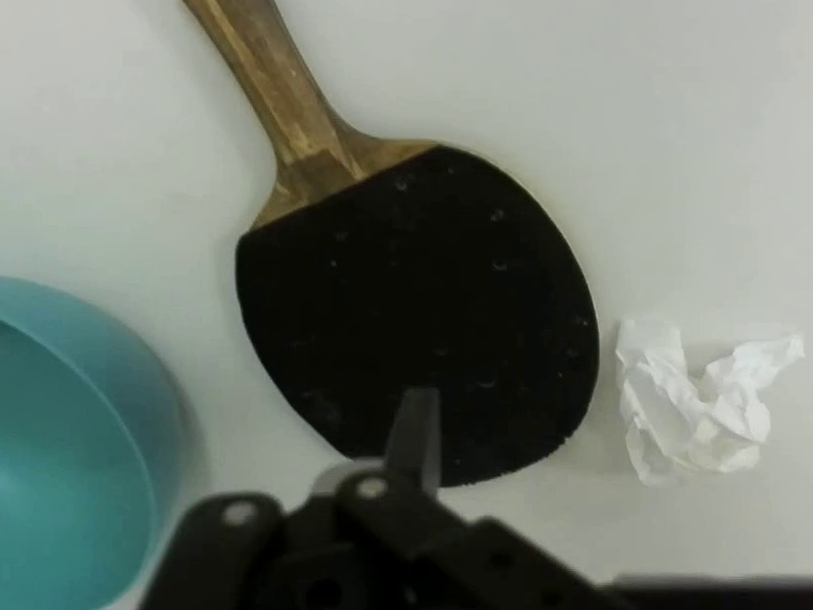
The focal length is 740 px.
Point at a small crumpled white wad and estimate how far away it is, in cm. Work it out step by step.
Position in the image: (693, 406)
Edge pixels: (619, 398), (769, 414)
Apparent span = √((769 - 619)² + (414 - 398)²) = 151 px
Physical span ≈ 5.7 cm
Distance from the camera = focal length × physical span / apparent span = 740 × 5.7 / 151 = 27.9 cm
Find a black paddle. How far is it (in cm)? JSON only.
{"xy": [422, 312], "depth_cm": 30.9}
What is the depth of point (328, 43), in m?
0.278
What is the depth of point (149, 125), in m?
0.303
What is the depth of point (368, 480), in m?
0.116
